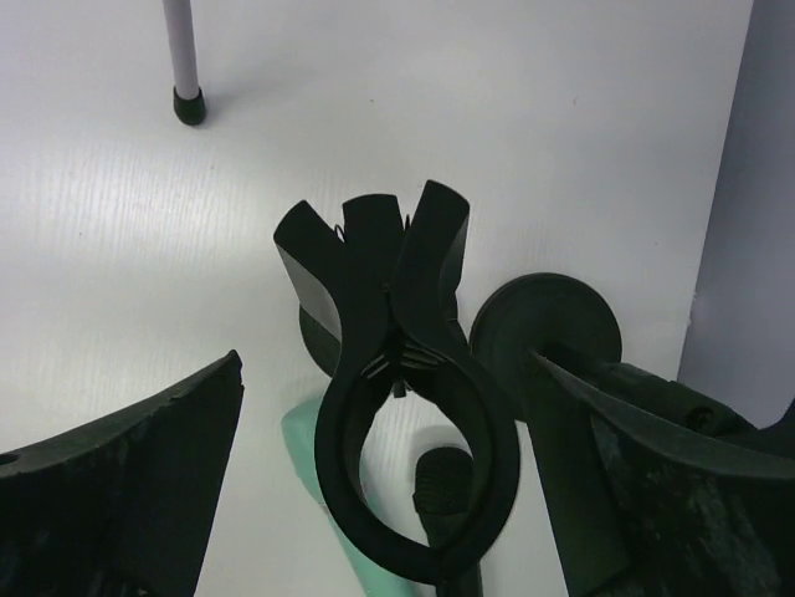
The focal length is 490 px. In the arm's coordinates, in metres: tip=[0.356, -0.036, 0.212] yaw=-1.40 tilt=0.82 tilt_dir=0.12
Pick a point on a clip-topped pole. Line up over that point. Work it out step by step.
Clip-topped pole: pixel (398, 374)
Where the gripper would land: (381, 365)
Error right in the image ~ 0.004 m
Error up in the image ~ 0.000 m
Image right, in the arm's axes = (cos(yaw), sin(yaw)) = (cos(-1.40), sin(-1.40)) = (0.170, -0.985)
Image up, in the arm's axes = (-sin(yaw), cos(yaw)) = (0.985, 0.170)
Move = error right * image right + error up * image up = 0.004 * (0.170, -0.985) + 0.000 * (0.985, 0.170) = (0.001, -0.004) m
New position = tip + move = (0.356, -0.036) + (0.001, -0.004) = (0.357, -0.040) m
Distance to move = sqrt(0.001**2 + (-0.004)**2) = 0.004 m
Lined up already (within 0.02 m)? 0.004 < 0.02, so yes
